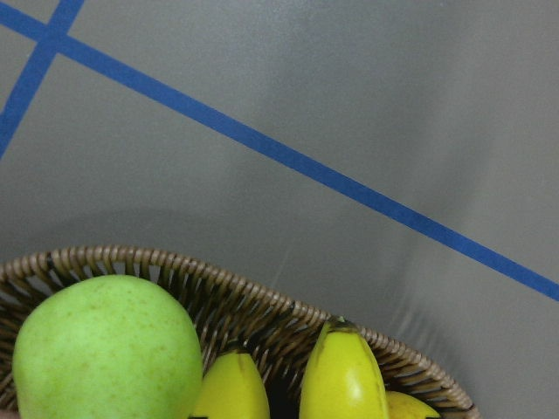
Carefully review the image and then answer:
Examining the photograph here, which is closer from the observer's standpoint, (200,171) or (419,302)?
(200,171)

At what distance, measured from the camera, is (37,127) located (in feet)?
0.652

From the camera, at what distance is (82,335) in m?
0.134

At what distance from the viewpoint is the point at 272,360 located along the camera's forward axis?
20.6 centimetres

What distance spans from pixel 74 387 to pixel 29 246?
0.327 feet

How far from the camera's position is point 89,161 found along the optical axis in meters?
0.204

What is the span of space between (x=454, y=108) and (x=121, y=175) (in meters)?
0.193

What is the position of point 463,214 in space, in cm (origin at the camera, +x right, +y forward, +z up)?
(11.1, 24.4, -0.4)

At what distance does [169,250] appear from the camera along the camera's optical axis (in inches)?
8.34

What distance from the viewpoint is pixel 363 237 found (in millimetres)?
232

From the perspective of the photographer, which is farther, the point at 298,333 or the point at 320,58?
the point at 320,58

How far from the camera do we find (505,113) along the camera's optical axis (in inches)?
9.74

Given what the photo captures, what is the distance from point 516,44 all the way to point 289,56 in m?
0.145

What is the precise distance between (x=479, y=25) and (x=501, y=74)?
0.106ft

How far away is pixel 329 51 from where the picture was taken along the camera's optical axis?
0.226 m

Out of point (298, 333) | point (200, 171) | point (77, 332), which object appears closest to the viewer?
point (77, 332)

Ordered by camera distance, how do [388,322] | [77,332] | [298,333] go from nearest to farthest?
[77,332], [298,333], [388,322]

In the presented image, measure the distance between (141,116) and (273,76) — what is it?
74mm

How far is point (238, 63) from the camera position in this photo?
0.216 meters

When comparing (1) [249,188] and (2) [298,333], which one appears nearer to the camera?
(2) [298,333]

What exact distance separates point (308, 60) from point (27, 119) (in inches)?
5.81

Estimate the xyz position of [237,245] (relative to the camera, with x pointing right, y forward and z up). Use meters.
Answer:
(-0.023, 0.219, -0.020)

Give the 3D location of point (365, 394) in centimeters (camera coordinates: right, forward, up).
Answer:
(3.1, 14.5, -6.7)
